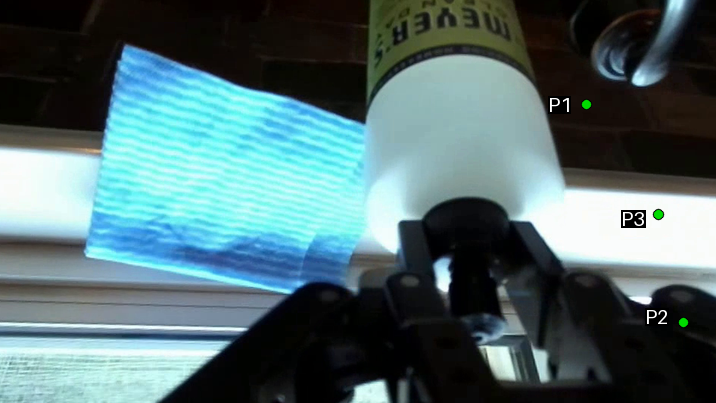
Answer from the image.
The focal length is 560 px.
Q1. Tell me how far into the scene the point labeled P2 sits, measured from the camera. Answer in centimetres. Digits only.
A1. 11.2

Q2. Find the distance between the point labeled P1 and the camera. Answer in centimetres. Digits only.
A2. 43.5

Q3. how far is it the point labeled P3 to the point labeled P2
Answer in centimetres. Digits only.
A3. 29.2

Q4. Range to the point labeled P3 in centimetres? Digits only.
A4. 37.1

